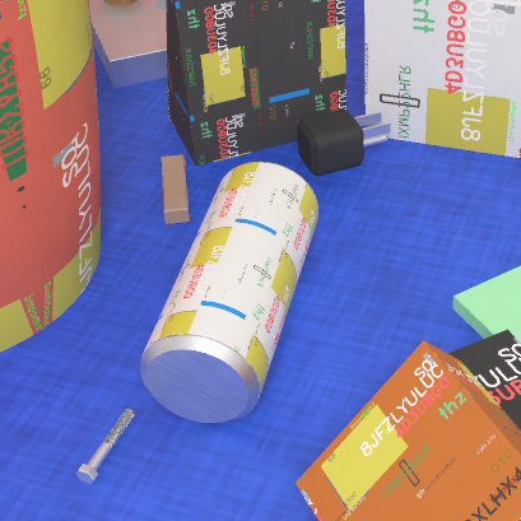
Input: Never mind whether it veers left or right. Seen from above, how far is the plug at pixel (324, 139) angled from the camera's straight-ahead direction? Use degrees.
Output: 75
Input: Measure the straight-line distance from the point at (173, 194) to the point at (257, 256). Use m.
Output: 0.12
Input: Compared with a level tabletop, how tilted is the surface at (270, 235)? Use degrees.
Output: 34
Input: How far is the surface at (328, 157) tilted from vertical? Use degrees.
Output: 0
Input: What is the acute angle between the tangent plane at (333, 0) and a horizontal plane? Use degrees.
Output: 90
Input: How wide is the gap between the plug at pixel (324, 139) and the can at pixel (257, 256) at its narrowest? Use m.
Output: 0.06
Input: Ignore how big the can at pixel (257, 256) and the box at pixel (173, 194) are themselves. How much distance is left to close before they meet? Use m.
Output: 0.03
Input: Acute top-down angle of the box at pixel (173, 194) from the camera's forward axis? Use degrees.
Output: 2
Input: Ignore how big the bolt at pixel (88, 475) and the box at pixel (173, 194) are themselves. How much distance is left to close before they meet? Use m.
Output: 0.14
